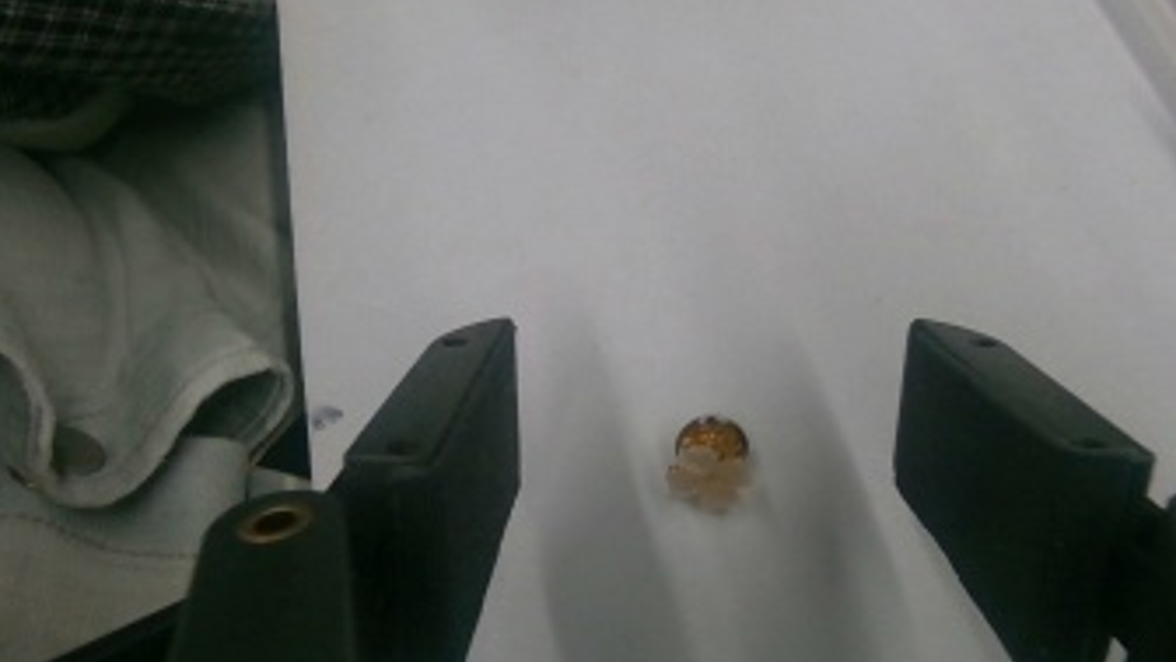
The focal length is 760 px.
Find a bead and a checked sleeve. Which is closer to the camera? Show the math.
Bead: at (712, 460), depth ~ 11.4 cm
Checked sleeve: at (47, 12), depth ~ 14.6 cm
Compare the depths: 11.4 < 14.6
Closer to the camera: bead
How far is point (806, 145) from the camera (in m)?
0.144
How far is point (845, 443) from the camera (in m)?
0.123
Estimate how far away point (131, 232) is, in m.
0.197
